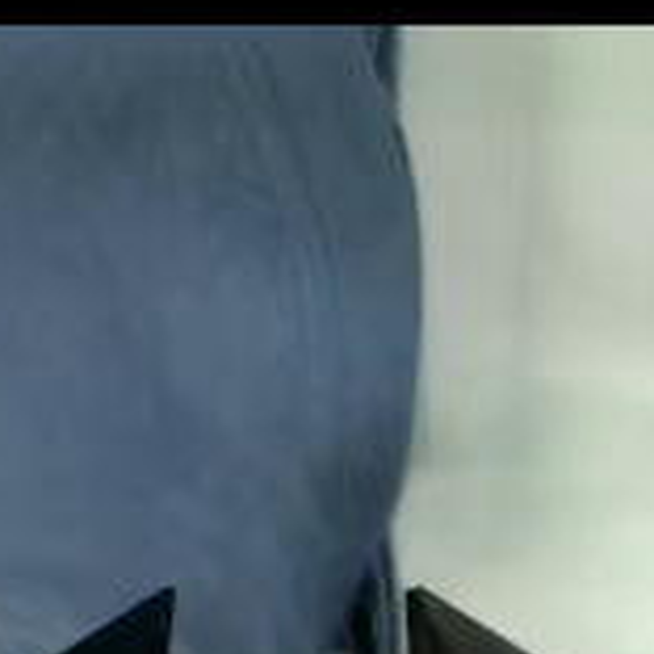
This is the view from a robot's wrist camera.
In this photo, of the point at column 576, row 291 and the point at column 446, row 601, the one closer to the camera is the point at column 576, row 291.
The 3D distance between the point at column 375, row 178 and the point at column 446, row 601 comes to 91 millimeters.
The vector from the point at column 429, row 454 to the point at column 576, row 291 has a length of 45 millimeters.
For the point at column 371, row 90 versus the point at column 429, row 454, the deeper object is the point at column 429, row 454.
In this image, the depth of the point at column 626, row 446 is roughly 167 millimeters.
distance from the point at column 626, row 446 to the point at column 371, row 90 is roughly 74 millimeters
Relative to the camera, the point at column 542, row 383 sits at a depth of 169 millimeters.
